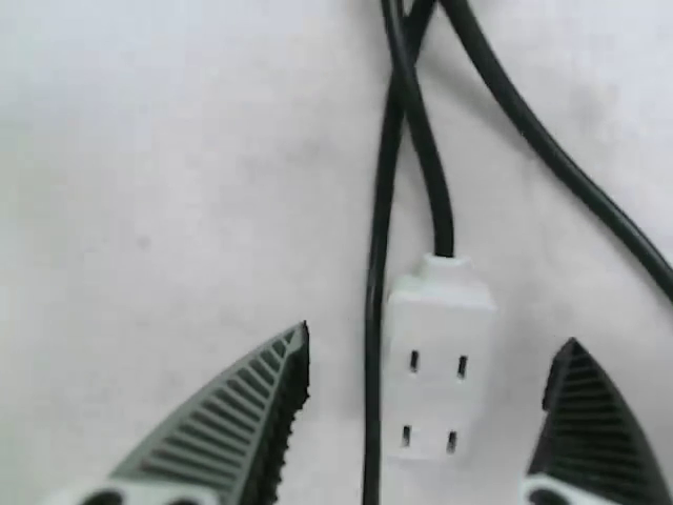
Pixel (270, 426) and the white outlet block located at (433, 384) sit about 5 cm from each other.
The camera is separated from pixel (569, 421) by 9 cm.
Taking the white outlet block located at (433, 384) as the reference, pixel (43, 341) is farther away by 3 cm.
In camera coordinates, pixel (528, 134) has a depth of 12 cm.
